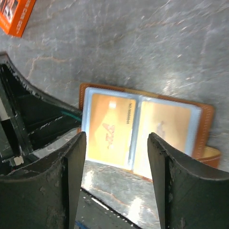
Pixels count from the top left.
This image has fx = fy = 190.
<question>Find the depth of the holder located at 143,133. I need it in inches.</question>
<answer>About 8.4 inches from the camera.</answer>
<question>How far back from the lens is pixel 30,167? I need it in inches.</question>
<answer>Looks like 3.3 inches.</answer>
<question>From where this photo was taken, how far away is pixel 133,54? I need it in inches.</question>
<answer>8.8 inches or so.</answer>
<question>Which is at a greater distance from the camera, pixel 68,198 or pixel 26,126?</question>
<answer>That would be pixel 26,126.</answer>
